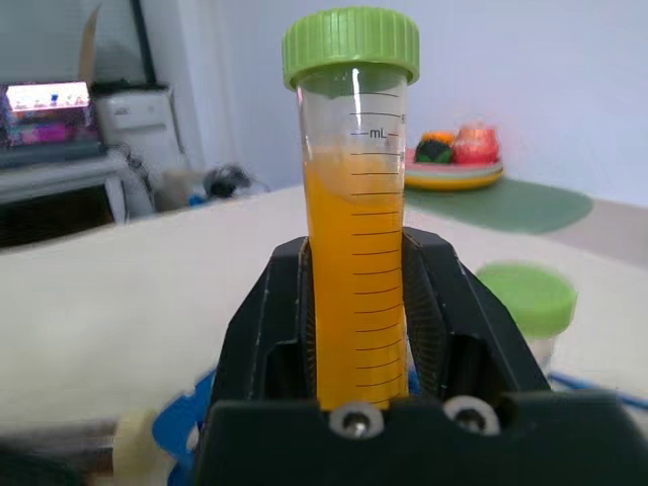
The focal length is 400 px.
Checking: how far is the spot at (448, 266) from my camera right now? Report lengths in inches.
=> About 3.1in.
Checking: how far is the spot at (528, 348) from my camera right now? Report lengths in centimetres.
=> About 6.4cm from the camera.
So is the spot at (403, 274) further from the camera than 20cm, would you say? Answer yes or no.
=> No.
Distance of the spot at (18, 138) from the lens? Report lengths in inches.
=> 45.4in or so.
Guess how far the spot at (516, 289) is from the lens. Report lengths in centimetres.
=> 13.4cm.
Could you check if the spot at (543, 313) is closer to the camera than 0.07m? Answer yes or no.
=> No.
